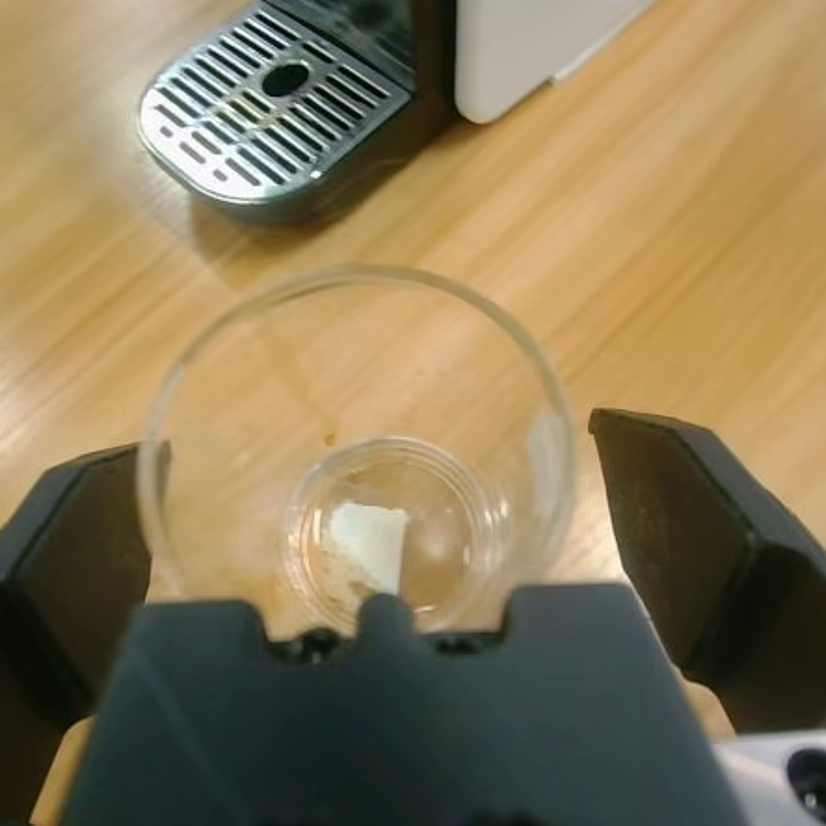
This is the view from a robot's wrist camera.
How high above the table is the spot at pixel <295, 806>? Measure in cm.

12.0 cm

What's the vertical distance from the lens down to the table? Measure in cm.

16.6 cm

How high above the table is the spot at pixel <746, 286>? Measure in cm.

0.0 cm

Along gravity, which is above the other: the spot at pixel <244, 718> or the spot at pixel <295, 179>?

the spot at pixel <244, 718>

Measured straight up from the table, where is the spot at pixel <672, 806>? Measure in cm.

11.9 cm

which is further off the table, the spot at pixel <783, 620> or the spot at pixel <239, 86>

the spot at pixel <783, 620>

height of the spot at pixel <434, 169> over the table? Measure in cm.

0.0 cm

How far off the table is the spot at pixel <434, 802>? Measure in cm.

11.9 cm

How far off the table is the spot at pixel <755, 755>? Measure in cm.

11.1 cm

